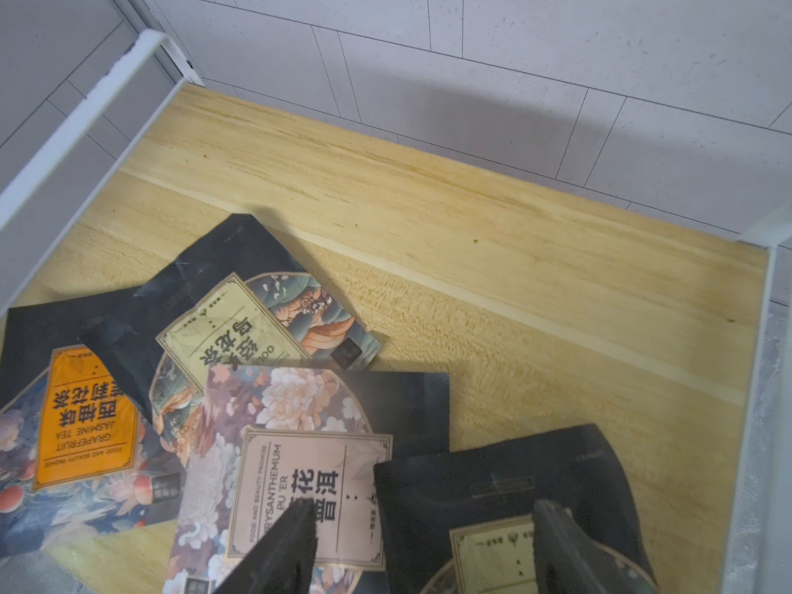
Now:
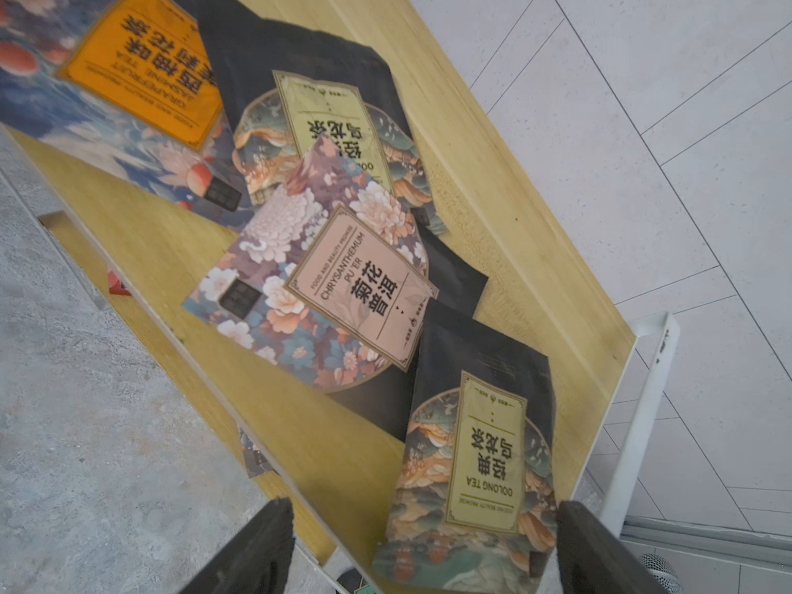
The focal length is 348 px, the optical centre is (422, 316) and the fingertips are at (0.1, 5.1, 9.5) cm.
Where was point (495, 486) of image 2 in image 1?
out of view
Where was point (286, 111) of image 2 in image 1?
[180, 365]
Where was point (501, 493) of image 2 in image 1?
out of view
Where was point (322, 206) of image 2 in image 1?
[233, 443]
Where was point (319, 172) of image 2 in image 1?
[221, 408]
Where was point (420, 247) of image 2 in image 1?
[350, 402]
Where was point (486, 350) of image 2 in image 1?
[478, 477]
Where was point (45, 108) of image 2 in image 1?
[35, 521]
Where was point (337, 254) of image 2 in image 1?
[260, 487]
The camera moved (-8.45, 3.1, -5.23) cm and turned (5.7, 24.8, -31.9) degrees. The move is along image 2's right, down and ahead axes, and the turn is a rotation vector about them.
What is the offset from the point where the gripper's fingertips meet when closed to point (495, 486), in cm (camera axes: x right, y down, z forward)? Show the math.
Match in image 1: out of view, so can't triangulate
Estimated depth ≈ 12.0 cm
Right of the camera ≈ 2.5 cm
Down from the camera ≈ 5.4 cm
From the fingertips = (right, down, depth) − fingertips = (2.5, 5.4, 12.0) − (0.1, 5.1, 9.5) = (2.4, 0.3, 2.5) cm
Between the fingers? no
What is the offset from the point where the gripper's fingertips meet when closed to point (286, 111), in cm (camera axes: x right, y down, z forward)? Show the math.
Match in image 1: (180, 365)
Lens distortion: small
Without the rotation = (180, 365) rotated by (-5.7, -24.8, 31.9) degrees = (-153, 162)
Disparity in x = -153 − 286 = -439 px
Pixels from centre = -153 − 422 = -575 px
Depth = (focal length × move right − pixels from centre × move ahead) / disparity = (348 × (-8.45) − (-575) × (-5.23)) / (-439) = (-2940.6 − 3007.25) / (-439) = -5947.85 / (-439) = 13.5 cm
Right of the camera ≈ -5.3 cm
Down from the camera ≈ -7.4 cm
From the fingertips = (right, down, depth) − fingertips = (-5.3, -7.4, 13.5) − (0.1, 5.1, 9.5) = (-5.4, -12.5, 4.0) cm
Between the fingers? no
